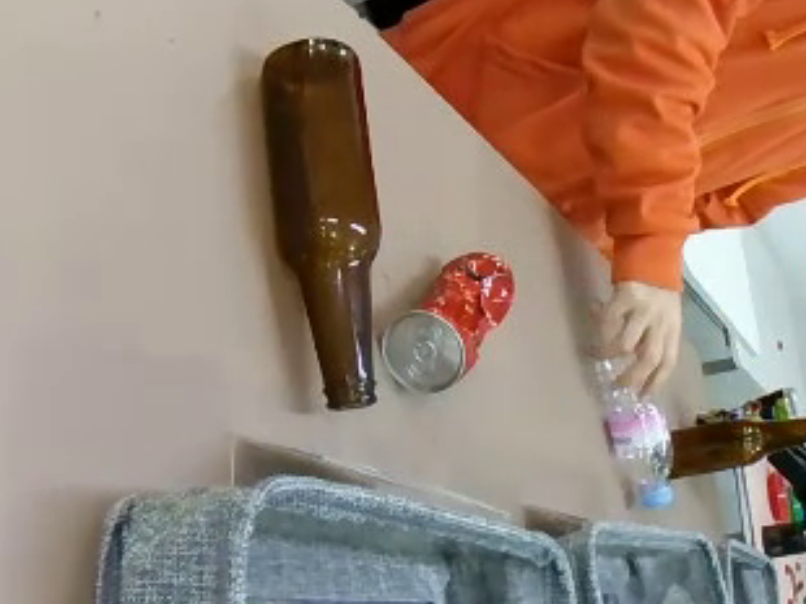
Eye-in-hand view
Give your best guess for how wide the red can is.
Around 1.9 in, I'd say.

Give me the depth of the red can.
It's 21.0 in away.

